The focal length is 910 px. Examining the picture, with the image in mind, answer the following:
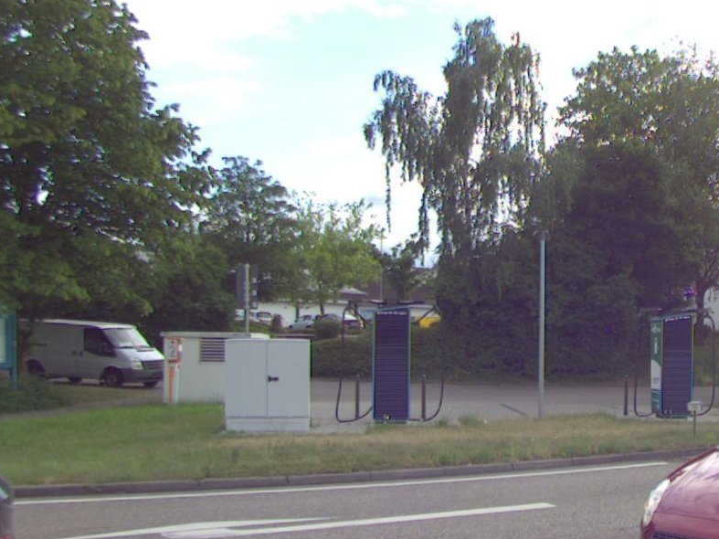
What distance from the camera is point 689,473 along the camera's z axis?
4.70m

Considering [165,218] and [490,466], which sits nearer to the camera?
[490,466]

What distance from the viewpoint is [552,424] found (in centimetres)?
1684

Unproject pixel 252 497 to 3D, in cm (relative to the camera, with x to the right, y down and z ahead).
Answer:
(-112, 232, 972)

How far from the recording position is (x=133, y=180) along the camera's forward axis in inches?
894

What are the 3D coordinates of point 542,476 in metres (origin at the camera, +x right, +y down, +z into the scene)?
(2.25, 2.46, 10.93)

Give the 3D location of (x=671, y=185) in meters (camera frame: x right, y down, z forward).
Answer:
(12.92, -3.44, 36.70)

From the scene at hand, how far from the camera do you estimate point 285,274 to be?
4894cm

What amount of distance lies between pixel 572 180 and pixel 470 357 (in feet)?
25.7

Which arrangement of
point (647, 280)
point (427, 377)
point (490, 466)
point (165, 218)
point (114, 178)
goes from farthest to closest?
point (647, 280)
point (427, 377)
point (165, 218)
point (114, 178)
point (490, 466)

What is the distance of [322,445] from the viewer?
44.4ft

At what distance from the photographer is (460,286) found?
36.0 metres

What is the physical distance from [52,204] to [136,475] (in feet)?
56.3

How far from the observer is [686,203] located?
38399mm

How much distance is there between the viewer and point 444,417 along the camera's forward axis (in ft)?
63.0

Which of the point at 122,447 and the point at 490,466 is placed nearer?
the point at 490,466

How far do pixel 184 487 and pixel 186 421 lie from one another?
737 cm

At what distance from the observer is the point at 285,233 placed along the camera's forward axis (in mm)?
48218

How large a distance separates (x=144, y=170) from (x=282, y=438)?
11805 mm

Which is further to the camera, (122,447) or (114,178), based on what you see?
(114,178)

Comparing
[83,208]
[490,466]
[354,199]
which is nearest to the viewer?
[490,466]

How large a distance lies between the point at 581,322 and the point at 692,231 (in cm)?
609

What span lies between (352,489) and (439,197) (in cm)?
2798
